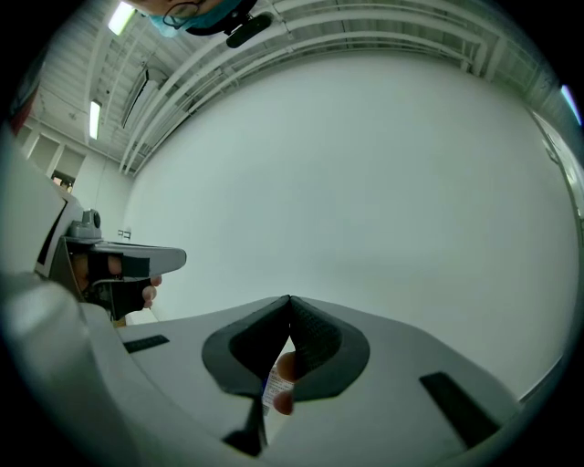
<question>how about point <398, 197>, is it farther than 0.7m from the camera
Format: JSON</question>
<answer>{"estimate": false}</answer>
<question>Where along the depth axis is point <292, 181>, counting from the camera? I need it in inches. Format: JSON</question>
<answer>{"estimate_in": 16.7}</answer>
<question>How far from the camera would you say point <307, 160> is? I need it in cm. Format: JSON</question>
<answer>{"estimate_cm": 42.4}</answer>
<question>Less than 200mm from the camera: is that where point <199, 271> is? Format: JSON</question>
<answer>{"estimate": false}</answer>
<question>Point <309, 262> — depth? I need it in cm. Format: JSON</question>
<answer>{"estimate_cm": 34.7}</answer>
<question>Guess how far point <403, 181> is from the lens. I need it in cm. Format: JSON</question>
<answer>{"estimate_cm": 30.0}</answer>
